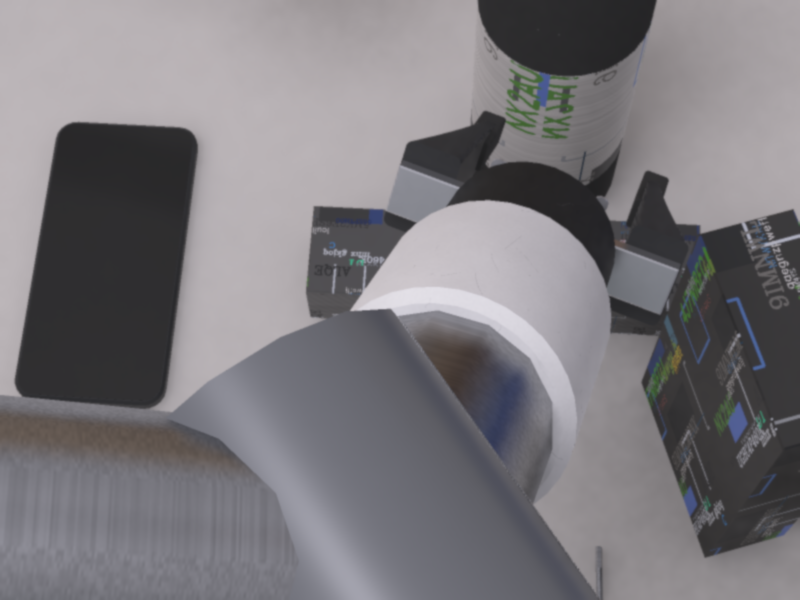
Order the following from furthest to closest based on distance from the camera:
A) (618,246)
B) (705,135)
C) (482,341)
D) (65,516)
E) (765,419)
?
(705,135)
(765,419)
(618,246)
(482,341)
(65,516)

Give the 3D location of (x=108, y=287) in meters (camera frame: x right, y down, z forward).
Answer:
(-0.145, -0.006, 0.778)

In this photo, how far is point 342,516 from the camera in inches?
11.64

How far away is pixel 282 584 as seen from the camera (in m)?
0.294

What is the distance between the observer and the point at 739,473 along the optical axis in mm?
633

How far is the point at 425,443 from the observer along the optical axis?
30.7 centimetres

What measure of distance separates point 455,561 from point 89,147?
1.827ft

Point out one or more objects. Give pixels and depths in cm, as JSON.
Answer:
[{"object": "phone", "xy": [108, 265], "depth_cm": 78.2}]

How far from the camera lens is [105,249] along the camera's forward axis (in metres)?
0.786

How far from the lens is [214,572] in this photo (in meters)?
0.289

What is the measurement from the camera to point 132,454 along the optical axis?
0.294m

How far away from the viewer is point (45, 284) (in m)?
0.779

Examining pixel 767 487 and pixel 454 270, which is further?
pixel 767 487

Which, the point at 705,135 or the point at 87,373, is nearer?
the point at 87,373

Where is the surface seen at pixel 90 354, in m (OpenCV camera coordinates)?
(-0.152, 0.027, 0.764)

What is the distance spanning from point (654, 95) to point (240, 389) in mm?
558

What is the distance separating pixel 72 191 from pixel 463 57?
218 millimetres

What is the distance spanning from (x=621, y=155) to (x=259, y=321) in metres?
0.207
